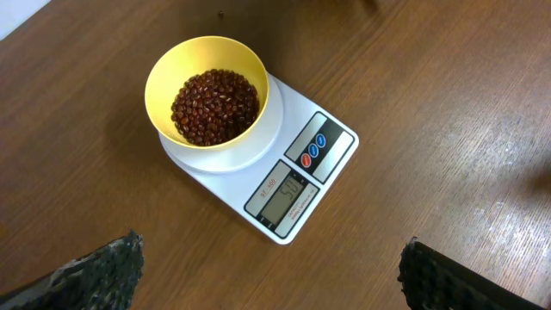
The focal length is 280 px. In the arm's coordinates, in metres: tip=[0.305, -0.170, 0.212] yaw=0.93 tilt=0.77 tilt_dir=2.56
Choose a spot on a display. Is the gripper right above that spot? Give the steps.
Display: pixel (291, 188)
Spot straight below the gripper: (284, 247)
Gap right in the picture ≈ 0.008 m
Gap up in the picture ≈ 0.063 m
Picture right, in the arm's axes = (cos(yaw), sin(yaw)) = (cos(0.93), sin(0.93)) = (0.598, 0.802)
Picture up, in the arm's axes = (-sin(yaw), cos(yaw)) = (-0.802, 0.598)
Move = gap right × picture right + gap up × picture up = 0.008 × (0.598, 0.802) + 0.063 × (-0.802, 0.598) = (-0.046, 0.044) m
Target = tip + move = (0.305, -0.170) + (-0.046, 0.044) = (0.259, -0.126) m
Length of the move = √((-0.046)² + 0.044²) = 0.064 m
Lined up (within 0.02 m)? 0.064 ≥ 0.02, so no
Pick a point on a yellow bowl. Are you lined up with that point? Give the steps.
Yellow bowl: pixel (207, 52)
Spot straight below the gripper: (284, 247)
Gap right in the picture ≈ -0.081 m
Gap up in the picture ≈ 0.198 m
Picture right, in the arm's axes = (cos(yaw), sin(yaw)) = (cos(0.93), sin(0.93)) = (0.598, 0.802)
Picture up, in the arm's axes = (-sin(yaw), cos(yaw)) = (-0.802, 0.598)
Move = gap right × picture right + gap up × picture up = -0.081 × (0.598, 0.802) + 0.198 × (-0.802, 0.598) = (-0.207, 0.053) m
Target = tip + move = (0.305, -0.170) + (-0.207, 0.053) = (0.098, -0.117) m
Length of the move = √((-0.207)² + 0.053²) = 0.214 m
Lined up (within 0.02 m)? 0.214 ≥ 0.02, so no
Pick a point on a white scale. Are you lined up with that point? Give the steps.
White scale: pixel (270, 176)
Spot straight below the gripper: (284, 247)
Gap right in the picture ≈ -0.015 m
Gap up in the picture ≈ 0.075 m
Picture right, in the arm's axes = (cos(yaw), sin(yaw)) = (cos(0.93), sin(0.93)) = (0.598, 0.802)
Picture up, in the arm's axes = (-sin(yaw), cos(yaw)) = (-0.802, 0.598)
Move = gap right × picture right + gap up × picture up = -0.015 × (0.598, 0.802) + 0.075 × (-0.802, 0.598) = (-0.069, 0.033) m
Target = tip + move = (0.305, -0.170) + (-0.069, 0.033) = (0.236, -0.137) m
Length of the move = √((-0.069)² + 0.033²) = 0.076 m
Lined up (within 0.02 m)? 0.076 ≥ 0.02, so no
